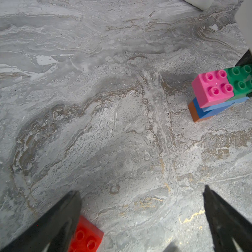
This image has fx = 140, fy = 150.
Prompt: depth of the point at x=230, y=184
Response: roughly 20.1 cm

Prompt: The point at x=44, y=236 or the red brick @ x=86, y=237: which one is farther away from the camera?
Response: the red brick @ x=86, y=237

Prompt: Tell me the distance between the camera and the point at x=165, y=23.
Response: roughly 28.7 cm

Prompt: i need the depth for the point at x=102, y=176
Response: roughly 20.8 cm

Prompt: Let me know the depth of the point at x=172, y=188.
Response: roughly 20.2 cm

